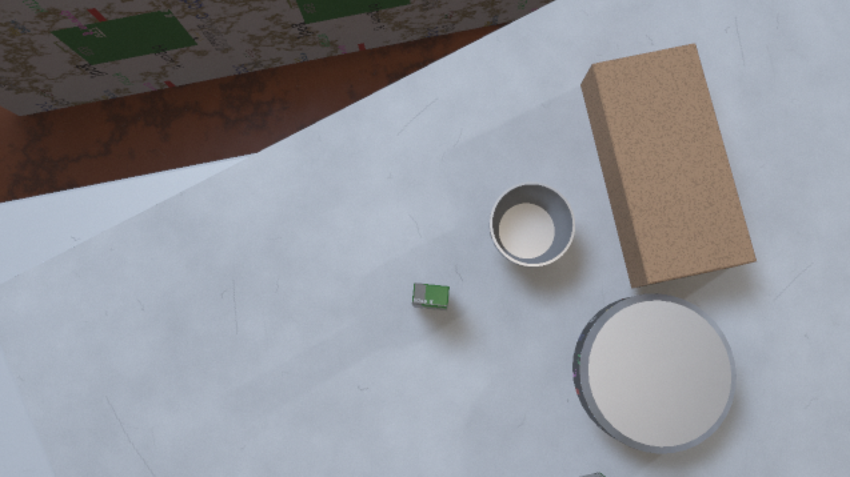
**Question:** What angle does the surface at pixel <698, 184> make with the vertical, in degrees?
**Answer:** 90

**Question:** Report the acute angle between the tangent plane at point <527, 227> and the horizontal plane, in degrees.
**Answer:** 0

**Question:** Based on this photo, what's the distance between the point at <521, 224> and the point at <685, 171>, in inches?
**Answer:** 3.9

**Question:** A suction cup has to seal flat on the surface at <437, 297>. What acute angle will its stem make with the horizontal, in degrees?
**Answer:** 89

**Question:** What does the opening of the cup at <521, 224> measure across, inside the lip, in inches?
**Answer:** 1.8

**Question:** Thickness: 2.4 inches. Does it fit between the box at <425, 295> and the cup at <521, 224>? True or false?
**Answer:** false

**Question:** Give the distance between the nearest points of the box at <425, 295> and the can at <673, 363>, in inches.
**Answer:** 3.0

